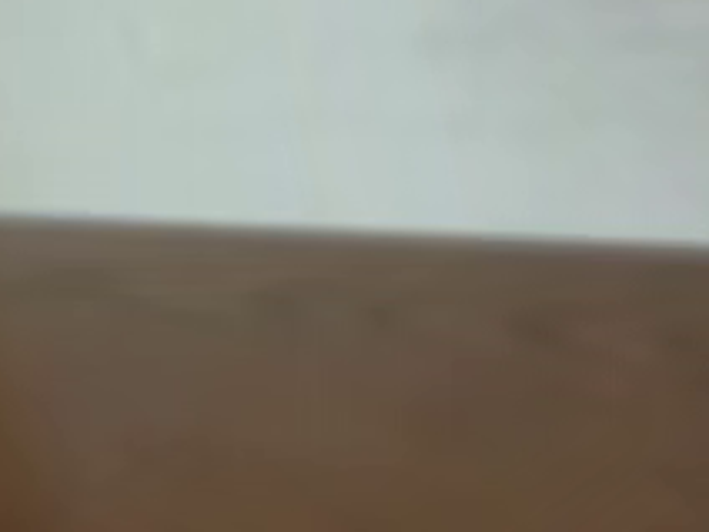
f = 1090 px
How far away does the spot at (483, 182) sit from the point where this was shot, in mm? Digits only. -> 715
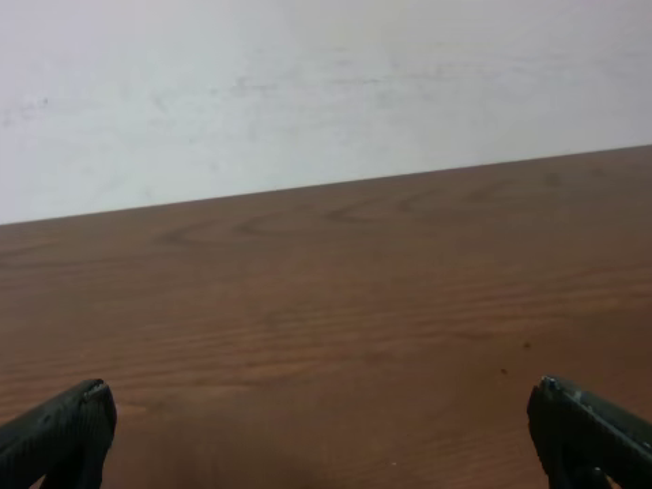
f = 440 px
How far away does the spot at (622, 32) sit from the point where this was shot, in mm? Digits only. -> 640
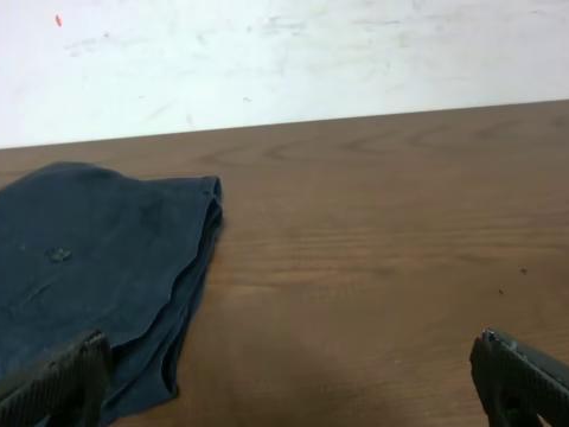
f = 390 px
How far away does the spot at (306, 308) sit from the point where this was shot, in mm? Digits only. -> 308
